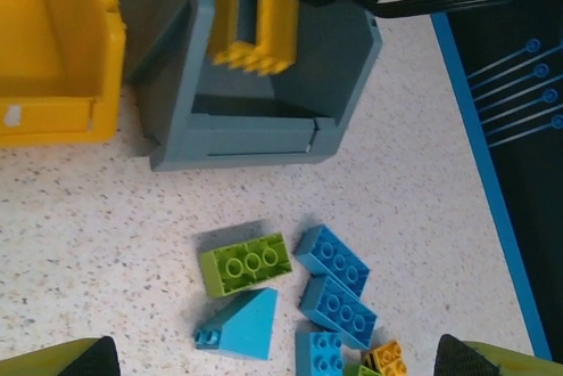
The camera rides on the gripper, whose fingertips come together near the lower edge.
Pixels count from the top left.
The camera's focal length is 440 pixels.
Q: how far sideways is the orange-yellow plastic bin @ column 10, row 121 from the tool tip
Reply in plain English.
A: Close to 140 mm left.
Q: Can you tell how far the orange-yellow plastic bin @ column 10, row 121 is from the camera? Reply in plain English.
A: Approximately 229 mm.
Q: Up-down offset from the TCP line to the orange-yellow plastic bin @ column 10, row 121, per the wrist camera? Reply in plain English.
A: Move 5 mm up.
